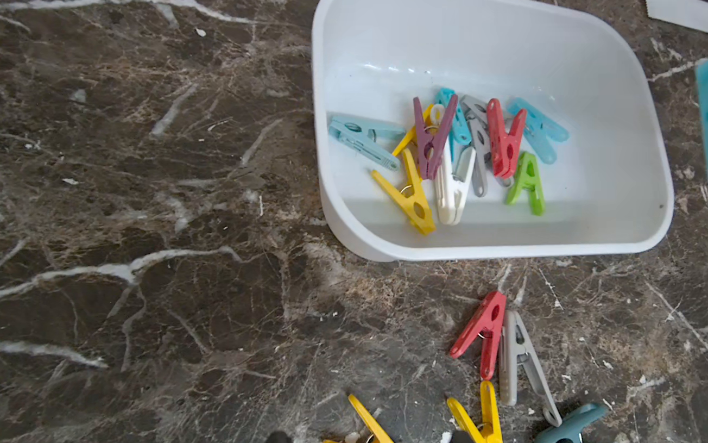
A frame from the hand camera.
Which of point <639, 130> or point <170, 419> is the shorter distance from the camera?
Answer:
Point <170, 419>.
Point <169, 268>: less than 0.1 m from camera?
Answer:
No.
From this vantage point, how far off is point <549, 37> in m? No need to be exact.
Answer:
0.27 m.
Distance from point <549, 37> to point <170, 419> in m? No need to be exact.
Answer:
0.34 m.
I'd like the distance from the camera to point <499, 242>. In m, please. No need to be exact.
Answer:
0.27 m.
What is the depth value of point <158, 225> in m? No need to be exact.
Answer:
0.22 m.
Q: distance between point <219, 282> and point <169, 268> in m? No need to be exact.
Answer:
0.03 m.
